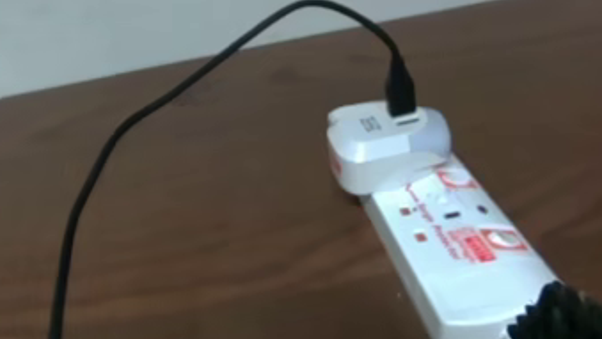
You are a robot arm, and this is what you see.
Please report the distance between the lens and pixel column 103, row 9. approximately 563 mm
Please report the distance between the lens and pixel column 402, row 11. approximately 636 mm
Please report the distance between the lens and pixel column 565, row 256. approximately 333 mm
